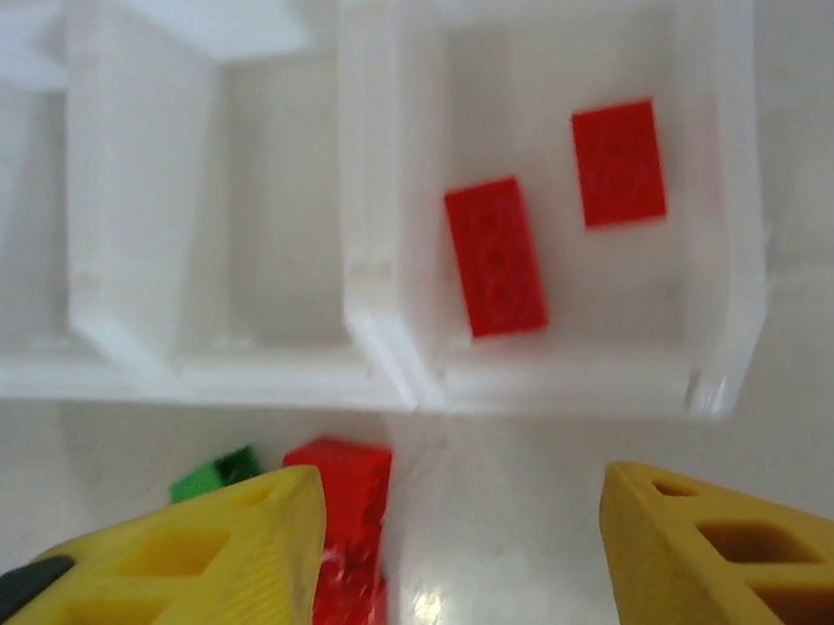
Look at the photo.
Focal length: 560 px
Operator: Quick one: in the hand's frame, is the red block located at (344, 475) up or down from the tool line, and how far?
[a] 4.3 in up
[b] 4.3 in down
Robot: [b]
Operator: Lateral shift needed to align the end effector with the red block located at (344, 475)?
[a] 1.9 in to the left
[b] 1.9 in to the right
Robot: [a]
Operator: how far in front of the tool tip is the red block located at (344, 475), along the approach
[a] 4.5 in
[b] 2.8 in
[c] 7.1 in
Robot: [a]
